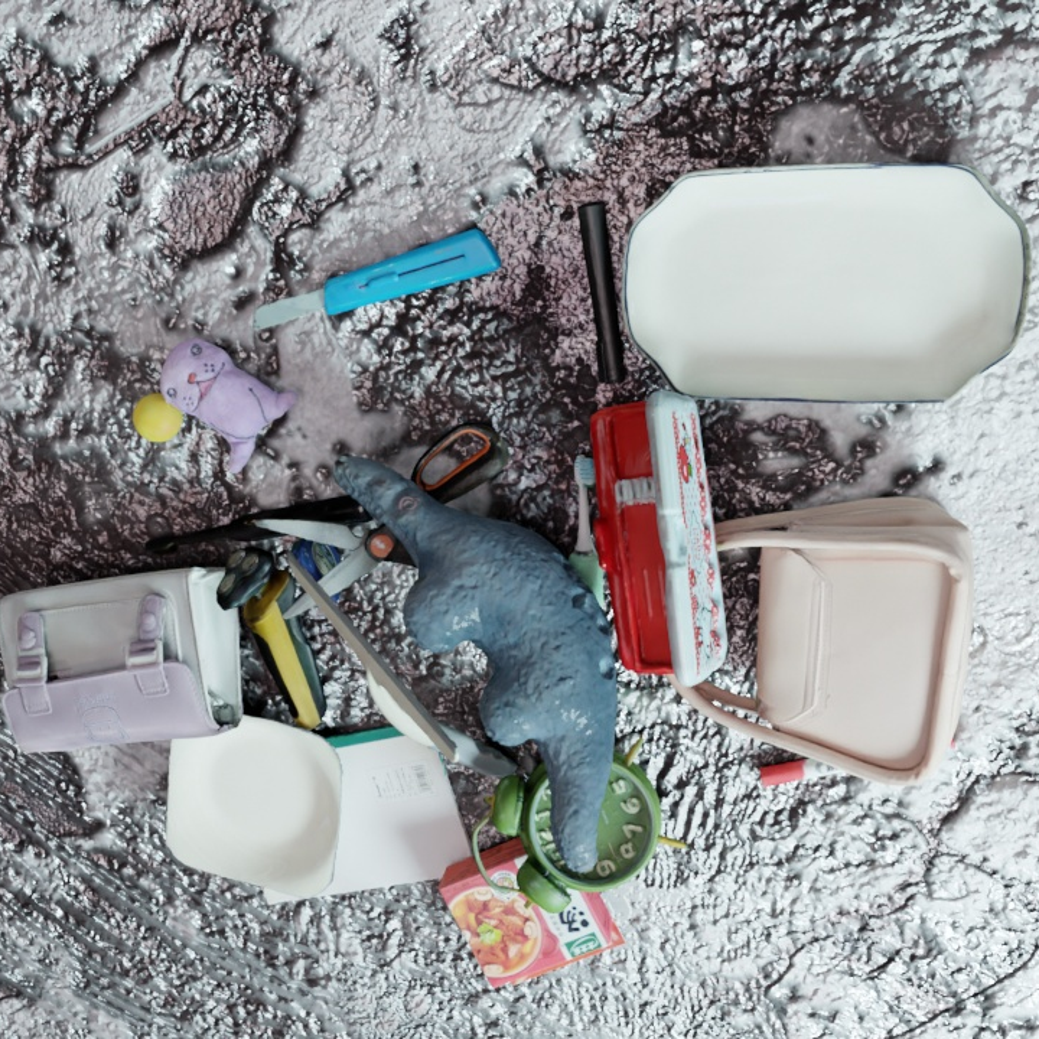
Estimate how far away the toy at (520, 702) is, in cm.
99.0
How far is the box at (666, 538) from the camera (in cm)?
93.6
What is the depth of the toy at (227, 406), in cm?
107.0
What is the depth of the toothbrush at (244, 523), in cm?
110.8
